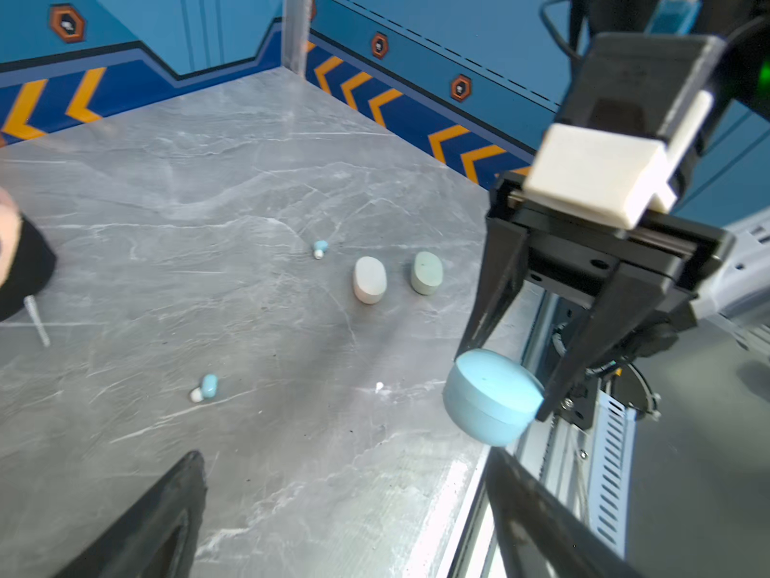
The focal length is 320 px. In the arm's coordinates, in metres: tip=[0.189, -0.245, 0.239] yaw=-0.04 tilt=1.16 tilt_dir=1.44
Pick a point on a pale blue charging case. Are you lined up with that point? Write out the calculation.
Pale blue charging case: pixel (494, 394)
Going straight down, the gripper lands at: (286, 534)
Error right in the image ≈ 0.073 m
Error up in the image ≈ 0.034 m
Image right, in the arm's axes = (cos(yaw), sin(yaw)) = (cos(-0.04), sin(-0.04)) = (0.999, -0.040)
Image up, in the arm's axes = (-sin(yaw), cos(yaw)) = (0.040, 0.999)
Move = error right * image right + error up * image up = 0.073 * (0.999, -0.040) + 0.034 * (0.040, 0.999) = (0.074, 0.031) m
Goal = tip + move = (0.189, -0.245) + (0.074, 0.031) = (0.263, -0.214) m
Distance to move = sqrt(0.074^2 + 0.031^2) = 0.080 m
Lined up (within 0.02 m)? 0.080 >= 0.02, so no
